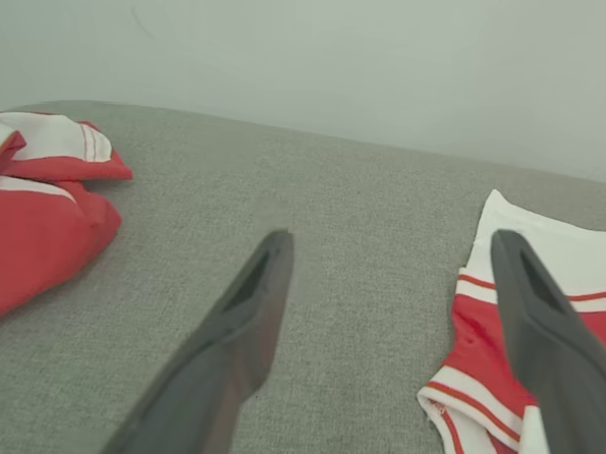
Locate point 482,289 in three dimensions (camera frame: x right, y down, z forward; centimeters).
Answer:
(9.6, 3.4, 25.8)

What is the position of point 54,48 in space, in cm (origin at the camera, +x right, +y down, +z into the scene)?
(-27.0, -19.7, 57.3)

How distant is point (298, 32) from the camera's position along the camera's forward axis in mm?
519

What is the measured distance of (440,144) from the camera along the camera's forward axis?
22.50 inches

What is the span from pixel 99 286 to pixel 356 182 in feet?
0.583

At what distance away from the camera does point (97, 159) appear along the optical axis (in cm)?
32.8

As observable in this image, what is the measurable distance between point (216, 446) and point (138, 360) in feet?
0.561

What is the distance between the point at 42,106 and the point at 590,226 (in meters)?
0.463

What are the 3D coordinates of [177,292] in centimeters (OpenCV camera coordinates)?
(-6.1, 3.2, 26.3)

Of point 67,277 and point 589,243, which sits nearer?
point 67,277

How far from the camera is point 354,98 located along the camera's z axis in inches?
21.75

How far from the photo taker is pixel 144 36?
548mm

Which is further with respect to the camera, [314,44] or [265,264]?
[314,44]

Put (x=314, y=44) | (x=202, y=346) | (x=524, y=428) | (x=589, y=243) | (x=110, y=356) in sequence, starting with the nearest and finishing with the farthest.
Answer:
1. (x=202, y=346)
2. (x=524, y=428)
3. (x=110, y=356)
4. (x=589, y=243)
5. (x=314, y=44)

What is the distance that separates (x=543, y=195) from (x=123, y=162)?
0.311 meters

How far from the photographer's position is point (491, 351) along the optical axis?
8.94 inches

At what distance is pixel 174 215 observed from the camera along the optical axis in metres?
0.311

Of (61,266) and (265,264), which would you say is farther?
(61,266)

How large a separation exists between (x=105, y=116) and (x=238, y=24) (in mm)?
185

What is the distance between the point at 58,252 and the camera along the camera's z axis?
0.814 feet

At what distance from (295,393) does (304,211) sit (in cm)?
12.9

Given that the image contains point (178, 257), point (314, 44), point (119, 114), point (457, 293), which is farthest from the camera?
point (314, 44)

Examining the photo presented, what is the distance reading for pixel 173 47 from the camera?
0.551 m
